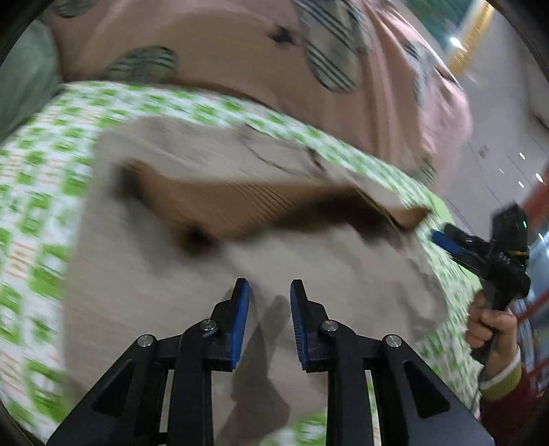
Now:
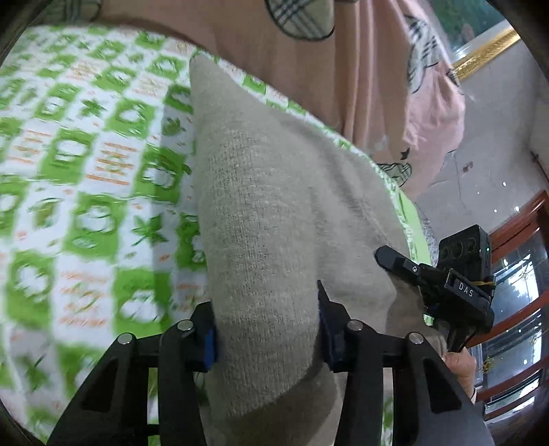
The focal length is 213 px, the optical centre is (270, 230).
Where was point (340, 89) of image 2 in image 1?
[370, 123]
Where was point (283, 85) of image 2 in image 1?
[330, 128]
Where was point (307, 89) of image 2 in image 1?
[347, 127]
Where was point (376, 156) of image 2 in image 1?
[405, 168]
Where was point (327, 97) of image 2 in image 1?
[362, 131]
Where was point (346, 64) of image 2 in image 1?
[371, 104]
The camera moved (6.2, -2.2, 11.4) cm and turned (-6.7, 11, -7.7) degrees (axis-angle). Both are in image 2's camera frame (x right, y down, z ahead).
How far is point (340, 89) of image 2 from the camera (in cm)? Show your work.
Match in image 1: (370, 123)
Lens distortion: too large to triangulate
Depth by eye ≈ 27.5 cm
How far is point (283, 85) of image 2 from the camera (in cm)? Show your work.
Match in image 1: (330, 128)
Lens distortion: too large to triangulate
Depth by eye ≈ 27.1 cm
